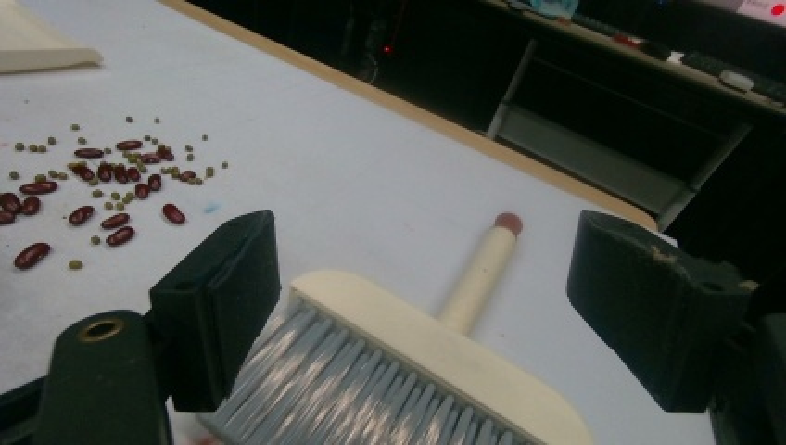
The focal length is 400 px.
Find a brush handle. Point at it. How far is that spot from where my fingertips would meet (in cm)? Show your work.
Where the fingertips would meet: at (424, 245), depth ≈ 11.2 cm
Brush handle: at (466, 305), depth ≈ 25.3 cm
Ahead = object depth − fingertip depth = 25.3 − 11.2 = 14.1 cm
Right of the fingertips ≈ 3.8 cm
Down from the fingertips ≈ 4.5 cm
Total distance = √(ahead² + right² + down²) = √(14.1² + 3.8² + 4.5²) = 15.3 cm
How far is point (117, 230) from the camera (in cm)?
22.6
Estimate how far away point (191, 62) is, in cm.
43.5
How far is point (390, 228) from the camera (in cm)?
29.9
